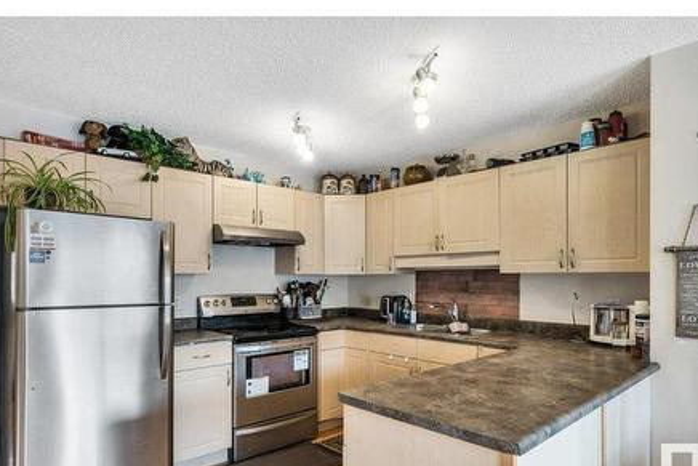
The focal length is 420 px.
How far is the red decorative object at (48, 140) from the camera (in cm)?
255.3
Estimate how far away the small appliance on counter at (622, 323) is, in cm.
252.0
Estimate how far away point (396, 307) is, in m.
3.906
